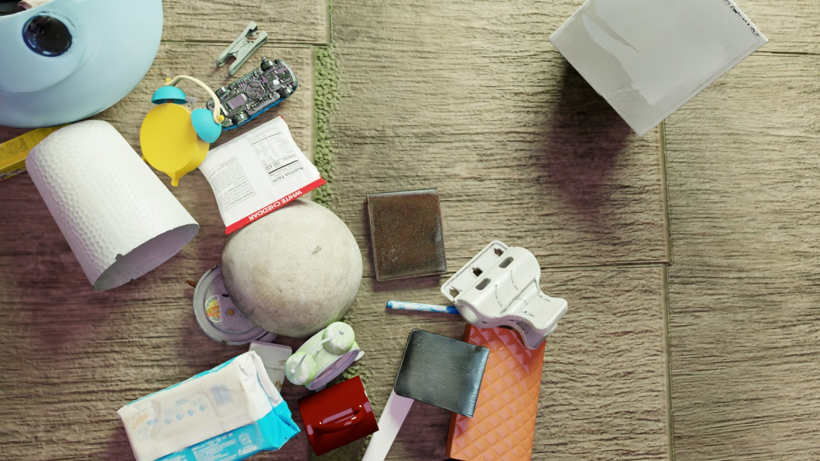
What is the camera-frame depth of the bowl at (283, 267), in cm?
71.0
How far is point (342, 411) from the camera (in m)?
0.685
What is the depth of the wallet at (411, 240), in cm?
78.9
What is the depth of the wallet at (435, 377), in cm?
74.9
